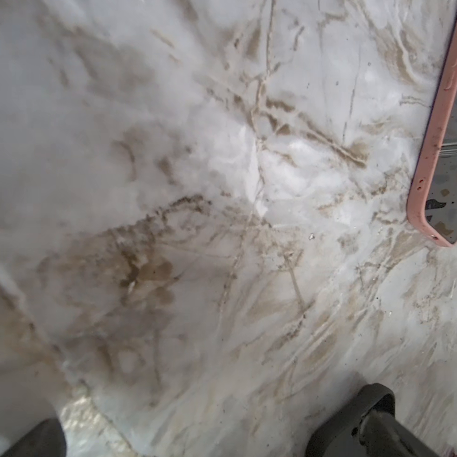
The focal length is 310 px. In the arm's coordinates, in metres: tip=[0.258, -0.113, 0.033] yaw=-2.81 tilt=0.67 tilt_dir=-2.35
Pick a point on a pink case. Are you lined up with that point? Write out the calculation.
Pink case: pixel (444, 101)
Where the gripper would land, going straight down: (164, 391)
Gap right in the picture ~ 0.196 m
Gap up in the picture ~ 0.122 m
Picture right, in the arm's axes = (cos(yaw), sin(yaw)) = (cos(-2.81), sin(-2.81)) = (-0.946, -0.326)
Picture up, in the arm's axes = (-sin(yaw), cos(yaw)) = (0.326, -0.946)
Move = gap right * picture right + gap up * picture up = 0.196 * (-0.946, -0.326) + 0.122 * (0.326, -0.946) = (-0.146, -0.179) m
Goal = tip + move = (0.258, -0.113) + (-0.146, -0.179) = (0.112, -0.292) m
Length of the move = sqrt((-0.146)**2 + (-0.179)**2) = 0.231 m
Lined up (within 0.02 m)? 0.231 >= 0.02, so no
